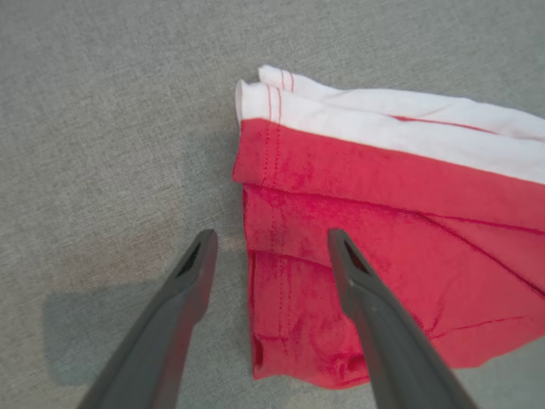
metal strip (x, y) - not visible
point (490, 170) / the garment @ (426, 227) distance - 54 millimetres
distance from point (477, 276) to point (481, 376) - 71 millimetres
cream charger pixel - cream charger not found
